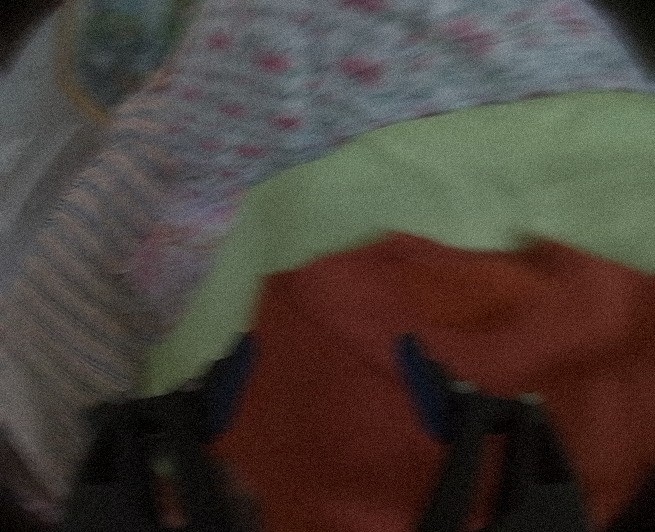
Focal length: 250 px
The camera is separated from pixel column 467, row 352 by 164 mm.
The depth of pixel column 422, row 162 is 266 mm.
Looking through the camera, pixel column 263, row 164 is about 510 mm away.
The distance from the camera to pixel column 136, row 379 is 465 mm.
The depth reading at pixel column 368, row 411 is 170 mm.
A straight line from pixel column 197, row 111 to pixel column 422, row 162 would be 474 mm long.
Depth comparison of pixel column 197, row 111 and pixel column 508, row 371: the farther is pixel column 197, row 111.
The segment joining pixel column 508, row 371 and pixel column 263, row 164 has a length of 553 mm.
